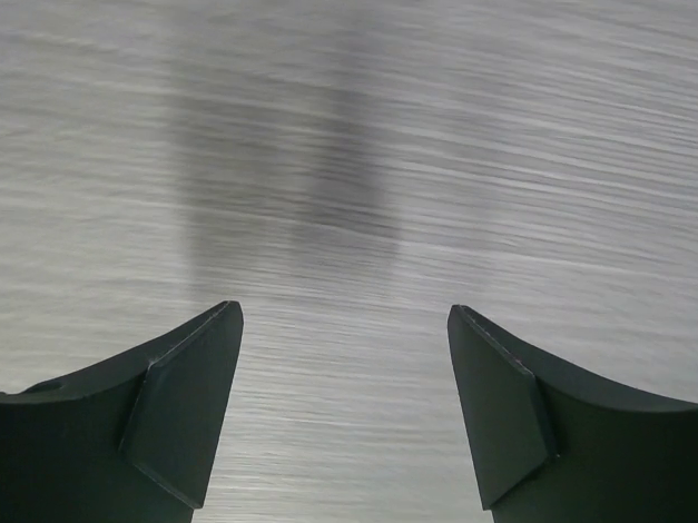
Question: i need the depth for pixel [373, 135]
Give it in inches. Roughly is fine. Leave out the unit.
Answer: 7

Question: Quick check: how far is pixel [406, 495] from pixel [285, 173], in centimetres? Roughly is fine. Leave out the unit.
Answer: 18

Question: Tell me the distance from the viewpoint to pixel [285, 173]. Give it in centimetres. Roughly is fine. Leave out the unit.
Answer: 18

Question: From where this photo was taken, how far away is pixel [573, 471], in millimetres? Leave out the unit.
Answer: 67

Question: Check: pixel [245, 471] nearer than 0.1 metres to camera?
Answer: nope

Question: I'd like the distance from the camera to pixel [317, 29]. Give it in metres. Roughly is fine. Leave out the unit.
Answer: 0.16

